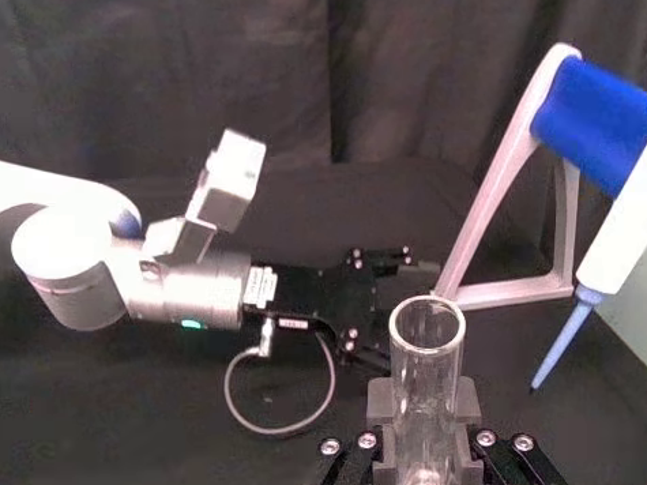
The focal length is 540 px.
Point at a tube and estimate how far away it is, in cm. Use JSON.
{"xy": [428, 327], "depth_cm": 13.9}
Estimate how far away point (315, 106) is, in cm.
77.1
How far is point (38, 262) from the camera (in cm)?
34.2
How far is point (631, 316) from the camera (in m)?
0.949
